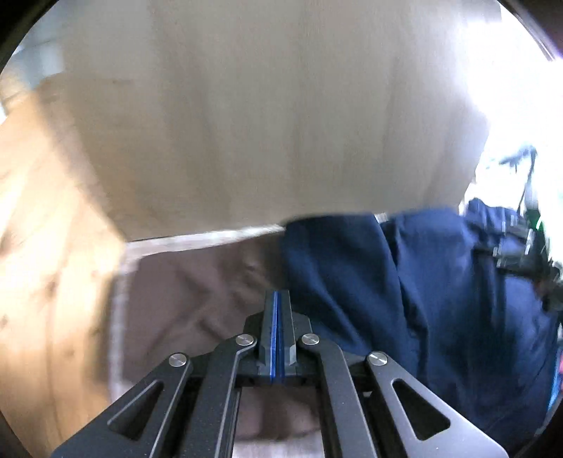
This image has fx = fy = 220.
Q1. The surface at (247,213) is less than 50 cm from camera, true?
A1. yes

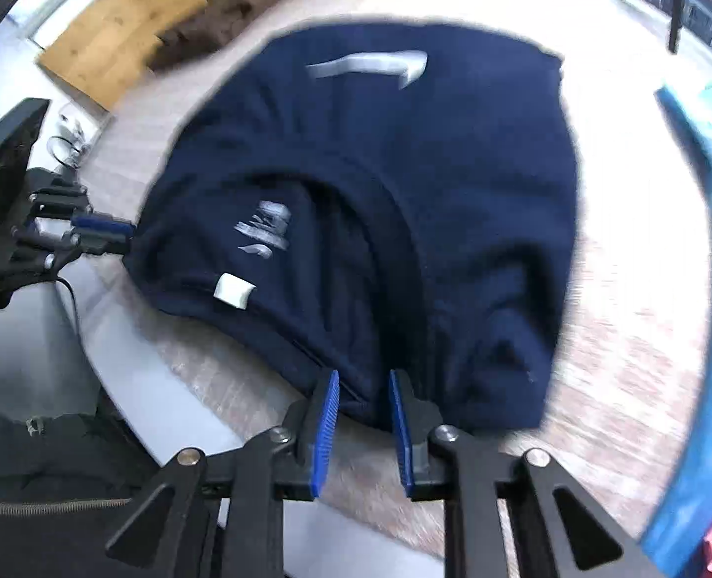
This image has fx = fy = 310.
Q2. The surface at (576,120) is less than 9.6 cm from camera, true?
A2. no

